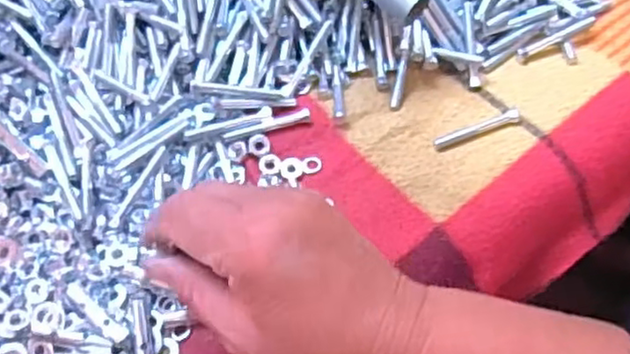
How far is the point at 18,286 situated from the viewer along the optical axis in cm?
38.5

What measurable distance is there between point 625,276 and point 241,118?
609 mm

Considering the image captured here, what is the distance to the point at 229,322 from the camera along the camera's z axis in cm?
28.0

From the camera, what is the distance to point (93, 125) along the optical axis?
42.5cm

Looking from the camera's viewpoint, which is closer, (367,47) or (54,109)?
(54,109)

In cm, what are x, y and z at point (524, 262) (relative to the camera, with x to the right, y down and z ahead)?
(13.3, 5.4, 42.6)

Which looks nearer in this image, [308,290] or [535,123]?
[308,290]

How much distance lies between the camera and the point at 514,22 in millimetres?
476

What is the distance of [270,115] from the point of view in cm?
43.6

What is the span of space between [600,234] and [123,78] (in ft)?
1.098

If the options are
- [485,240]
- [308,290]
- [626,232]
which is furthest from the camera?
[626,232]

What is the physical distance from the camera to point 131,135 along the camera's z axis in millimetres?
426

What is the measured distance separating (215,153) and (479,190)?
6.56 inches

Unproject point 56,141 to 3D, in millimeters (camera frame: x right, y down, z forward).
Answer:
(-159, -22, 413)

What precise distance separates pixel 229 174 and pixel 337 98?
0.089 meters

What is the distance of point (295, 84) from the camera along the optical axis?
0.451 meters

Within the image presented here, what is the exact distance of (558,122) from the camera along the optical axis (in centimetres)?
43.5

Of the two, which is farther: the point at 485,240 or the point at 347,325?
the point at 485,240

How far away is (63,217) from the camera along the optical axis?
1.313 ft

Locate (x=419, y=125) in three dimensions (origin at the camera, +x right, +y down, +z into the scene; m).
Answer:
(0.068, -0.034, 0.439)

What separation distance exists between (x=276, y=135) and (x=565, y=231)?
198mm

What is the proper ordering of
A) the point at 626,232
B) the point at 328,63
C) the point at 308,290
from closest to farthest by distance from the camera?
the point at 308,290, the point at 328,63, the point at 626,232

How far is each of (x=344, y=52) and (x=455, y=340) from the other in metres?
0.250
